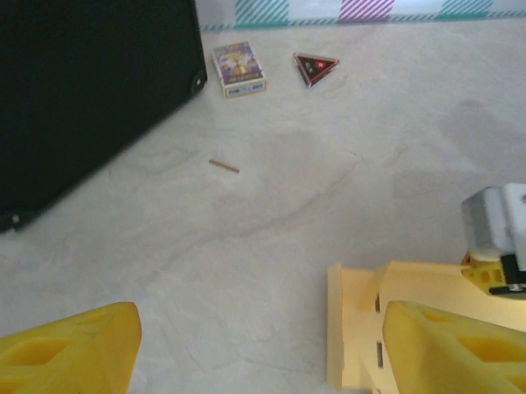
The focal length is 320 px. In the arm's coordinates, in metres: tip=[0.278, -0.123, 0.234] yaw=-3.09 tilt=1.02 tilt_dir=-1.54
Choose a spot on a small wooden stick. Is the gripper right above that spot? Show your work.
Small wooden stick: at (212, 162)
Spot straight below the gripper: (252, 373)
Gap right in the picture ≈ -0.048 m
Gap up in the picture ≈ 0.223 m
Picture right, in the arm's axes = (cos(yaw), sin(yaw)) = (cos(-3.09), sin(-3.09)) = (-0.999, -0.052)
Picture up, in the arm's axes = (-sin(yaw), cos(yaw)) = (0.052, -0.999)
Move = gap right × picture right + gap up × picture up = -0.048 × (-0.999, -0.052) + 0.223 × (0.052, -0.999) = (0.060, -0.220) m
Goal = tip + move = (0.278, -0.123) + (0.060, -0.220) = (0.338, -0.343) m
Length of the move = √(0.060² + (-0.220)²) = 0.228 m
Lined up (within 0.02 m)? 0.228 ≥ 0.02, so no
